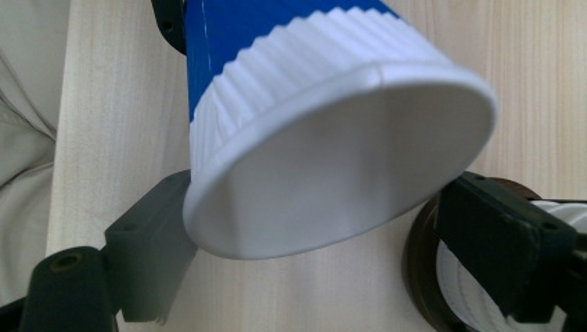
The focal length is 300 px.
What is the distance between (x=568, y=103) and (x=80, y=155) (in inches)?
12.41

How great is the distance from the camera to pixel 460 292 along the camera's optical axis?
15.5 cm

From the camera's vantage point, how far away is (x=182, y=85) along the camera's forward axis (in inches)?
6.96

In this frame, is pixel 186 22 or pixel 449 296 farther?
pixel 449 296

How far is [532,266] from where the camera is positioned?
0.063 meters

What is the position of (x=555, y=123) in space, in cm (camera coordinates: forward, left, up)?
(20.5, -18.1, 2.9)

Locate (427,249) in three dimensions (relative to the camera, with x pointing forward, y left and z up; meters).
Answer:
(0.176, -0.079, -0.049)

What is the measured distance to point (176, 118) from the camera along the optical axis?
0.175 metres

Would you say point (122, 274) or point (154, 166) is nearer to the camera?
point (122, 274)

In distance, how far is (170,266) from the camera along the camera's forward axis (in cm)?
7.0

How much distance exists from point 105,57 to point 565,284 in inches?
8.57

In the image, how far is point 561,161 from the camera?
20.3 centimetres

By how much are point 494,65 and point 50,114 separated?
1.118 feet

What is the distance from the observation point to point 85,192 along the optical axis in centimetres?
16.7

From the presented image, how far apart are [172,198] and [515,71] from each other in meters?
0.236

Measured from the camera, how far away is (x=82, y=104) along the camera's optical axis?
0.170 metres

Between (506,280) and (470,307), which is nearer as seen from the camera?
(506,280)

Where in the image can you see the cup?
(332, 172)
